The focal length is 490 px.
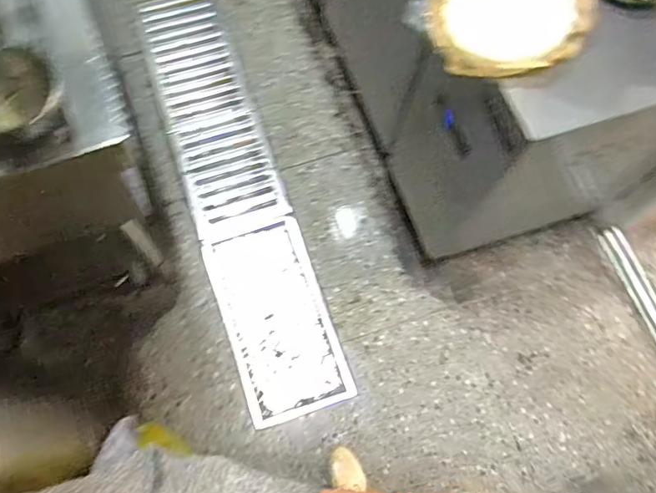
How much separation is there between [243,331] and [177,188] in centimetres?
48.2

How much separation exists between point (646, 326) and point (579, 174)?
471 millimetres

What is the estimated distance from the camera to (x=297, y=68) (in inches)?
65.34

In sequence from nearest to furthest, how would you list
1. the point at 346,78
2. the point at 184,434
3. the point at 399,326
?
the point at 184,434 < the point at 399,326 < the point at 346,78

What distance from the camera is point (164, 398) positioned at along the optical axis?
49.38 inches

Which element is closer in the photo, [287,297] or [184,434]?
[184,434]

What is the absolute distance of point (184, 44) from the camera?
1.680 m

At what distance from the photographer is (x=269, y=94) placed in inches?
60.31

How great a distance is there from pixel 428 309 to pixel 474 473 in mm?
433

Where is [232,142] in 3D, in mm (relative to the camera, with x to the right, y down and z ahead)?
(-305, -324, 1547)

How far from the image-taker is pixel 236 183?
151.0 cm

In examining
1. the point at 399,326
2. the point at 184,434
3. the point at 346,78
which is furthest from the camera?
the point at 346,78

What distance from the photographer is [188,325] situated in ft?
4.326

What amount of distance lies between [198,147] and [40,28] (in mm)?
742

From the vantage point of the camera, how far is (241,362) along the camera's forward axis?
1315mm

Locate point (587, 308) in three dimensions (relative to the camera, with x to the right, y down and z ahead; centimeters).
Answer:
(71.5, 17.5, 141.2)

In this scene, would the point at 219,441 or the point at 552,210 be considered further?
the point at 552,210

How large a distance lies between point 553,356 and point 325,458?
2.191 ft

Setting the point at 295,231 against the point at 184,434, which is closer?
the point at 184,434

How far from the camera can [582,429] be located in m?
1.289

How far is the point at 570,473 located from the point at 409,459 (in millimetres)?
403

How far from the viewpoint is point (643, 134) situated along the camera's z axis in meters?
1.090

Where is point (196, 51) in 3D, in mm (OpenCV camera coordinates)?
(-451, -657, 1675)
